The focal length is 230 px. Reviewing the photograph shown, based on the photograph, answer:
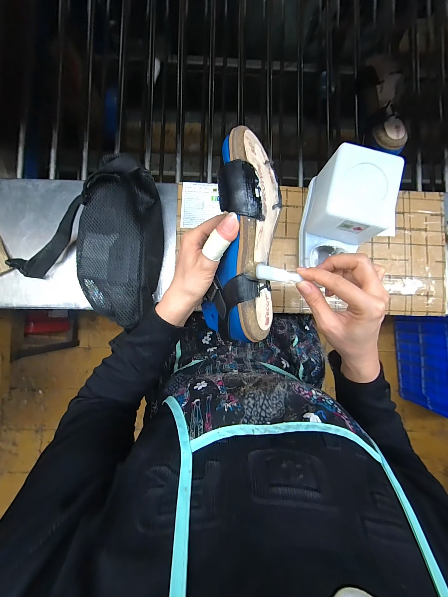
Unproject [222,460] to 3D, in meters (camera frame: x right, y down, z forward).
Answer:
(-0.001, 0.122, 0.170)

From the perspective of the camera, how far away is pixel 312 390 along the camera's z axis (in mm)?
250

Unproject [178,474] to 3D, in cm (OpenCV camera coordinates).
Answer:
(-3.2, 12.6, 16.2)

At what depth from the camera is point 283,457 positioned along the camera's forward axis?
6.66 inches

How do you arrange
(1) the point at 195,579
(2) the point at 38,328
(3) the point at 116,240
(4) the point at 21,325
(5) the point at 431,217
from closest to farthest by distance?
(1) the point at 195,579
(3) the point at 116,240
(5) the point at 431,217
(4) the point at 21,325
(2) the point at 38,328

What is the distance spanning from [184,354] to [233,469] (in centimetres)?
30.1

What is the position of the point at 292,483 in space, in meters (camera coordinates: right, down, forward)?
(0.046, 0.124, 0.152)

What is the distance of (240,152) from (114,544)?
29.5 cm

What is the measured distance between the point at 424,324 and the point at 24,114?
154.7cm

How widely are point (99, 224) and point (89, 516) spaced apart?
13.36 inches

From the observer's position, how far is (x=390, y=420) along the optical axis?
287 mm

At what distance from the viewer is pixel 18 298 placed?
41.1 centimetres

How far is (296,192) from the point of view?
425mm

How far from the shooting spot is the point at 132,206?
0.348 meters

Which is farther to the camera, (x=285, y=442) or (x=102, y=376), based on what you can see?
(x=102, y=376)

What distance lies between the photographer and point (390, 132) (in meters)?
0.431

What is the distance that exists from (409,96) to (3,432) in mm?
2007

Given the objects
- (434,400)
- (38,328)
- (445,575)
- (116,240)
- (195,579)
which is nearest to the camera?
(195,579)

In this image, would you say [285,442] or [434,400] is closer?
[285,442]

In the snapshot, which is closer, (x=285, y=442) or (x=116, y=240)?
(x=285, y=442)

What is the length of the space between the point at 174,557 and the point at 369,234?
40.2 centimetres

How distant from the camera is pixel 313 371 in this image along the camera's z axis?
511 millimetres

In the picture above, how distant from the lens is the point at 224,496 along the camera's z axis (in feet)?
0.490
